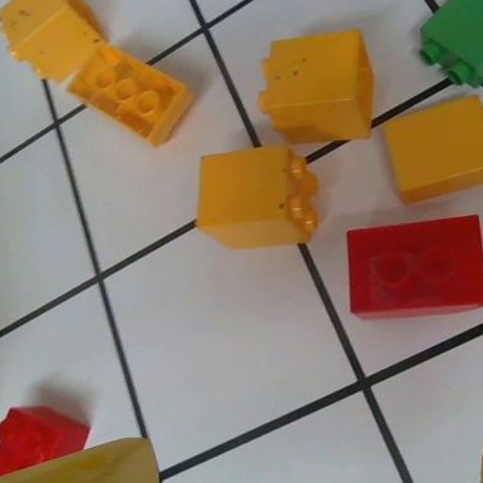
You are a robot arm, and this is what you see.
If the orange-yellow brick located at <128, 90> were pushed sideways toward the image's nearest edge, would it go left or right?
A) left
B) right
Answer: A)
Hauling the orange-yellow brick located at <128, 90> over to the orange-yellow lego located at <315, 98>, which side of the orange-yellow brick located at <128, 90> is the trailing side, right or left?
A) right
B) left
Answer: B)
